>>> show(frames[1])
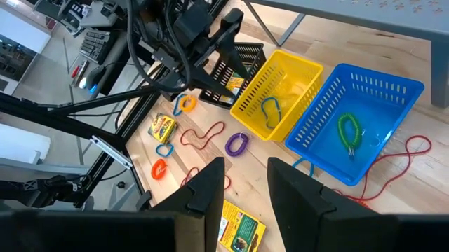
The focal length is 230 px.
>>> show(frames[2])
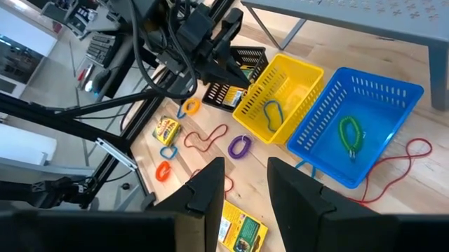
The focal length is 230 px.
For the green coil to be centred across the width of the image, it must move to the left.
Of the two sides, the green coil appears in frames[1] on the right.
